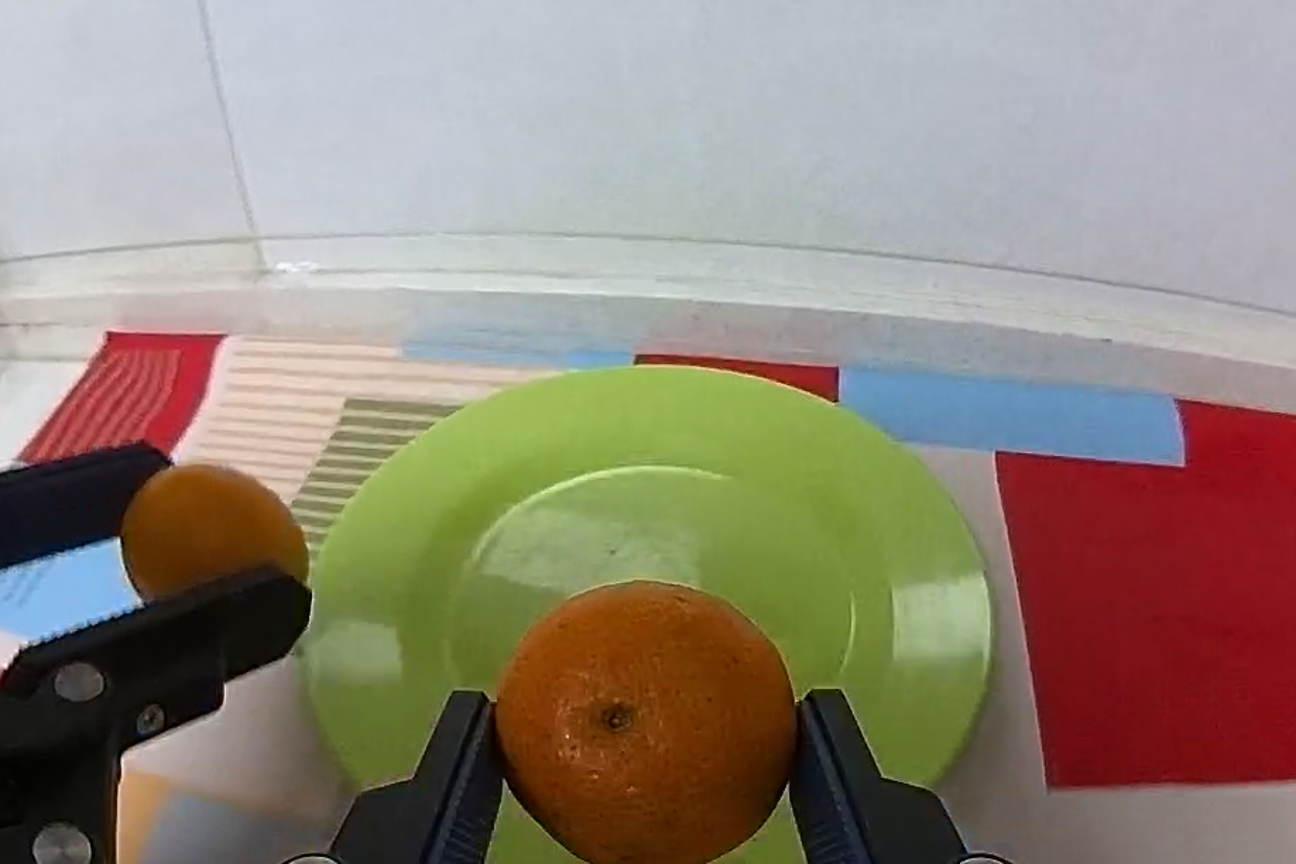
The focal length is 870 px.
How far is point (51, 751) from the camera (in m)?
0.083
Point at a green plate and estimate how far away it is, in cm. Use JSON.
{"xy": [407, 580], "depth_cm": 28.0}
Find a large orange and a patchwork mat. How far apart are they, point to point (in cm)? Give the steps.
Large orange: at (647, 722), depth ≈ 9.9 cm
Patchwork mat: at (1224, 623), depth ≈ 26.4 cm
Difference in the image plane ≈ 21.3 cm
Depth difference = 26.4 - 9.9 = 16.5 cm
Total distance = √(difference in the image plane² + depth difference²) = √(21.3² + 16.5²) = 26.9 cm
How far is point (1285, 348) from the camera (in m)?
0.317
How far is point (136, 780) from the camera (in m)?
0.233
